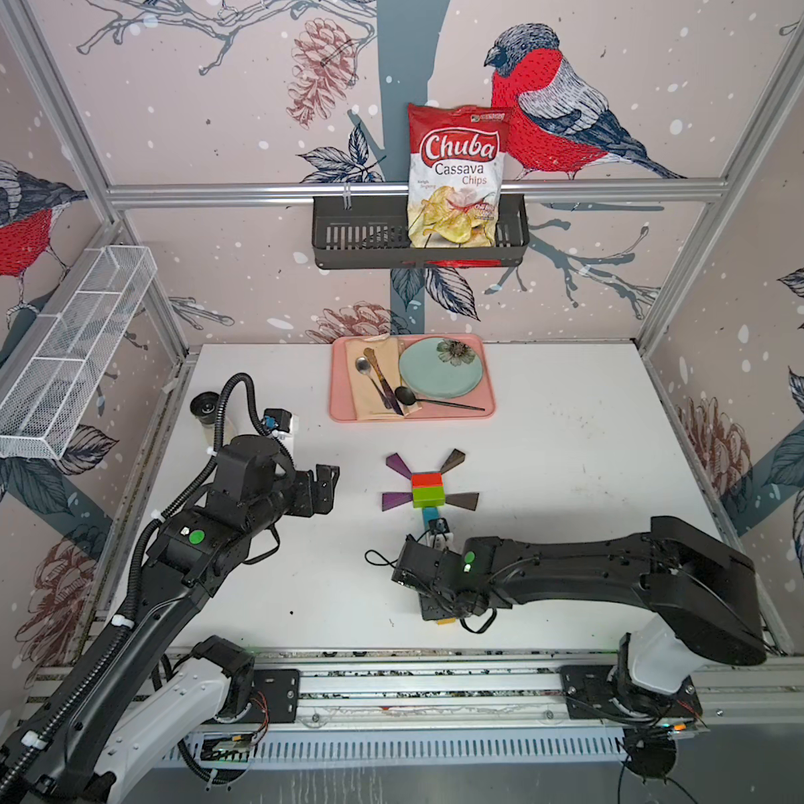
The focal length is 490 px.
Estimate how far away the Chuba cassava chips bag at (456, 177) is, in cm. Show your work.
True size ≈ 16.6 cm
Endpoints: (409, 177), (502, 177)
Size in the image = 502 − 409 = 93 px
Depth = focal length × true size ÷ size in the image = 490 × 16.6 ÷ 93 = 87.5 cm
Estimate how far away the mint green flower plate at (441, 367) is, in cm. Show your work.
True size ≈ 19.6 cm
Endpoints: (400, 367), (482, 367)
Size in the image = 482 − 400 = 82 px
Depth = focal length × true size ÷ size in the image = 490 × 19.6 ÷ 82 = 117.1 cm
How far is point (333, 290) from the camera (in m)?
1.158
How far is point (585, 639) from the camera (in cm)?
81.0
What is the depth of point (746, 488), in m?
0.937
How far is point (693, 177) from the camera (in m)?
0.944
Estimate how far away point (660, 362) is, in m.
1.245
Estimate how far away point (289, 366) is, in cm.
120.7
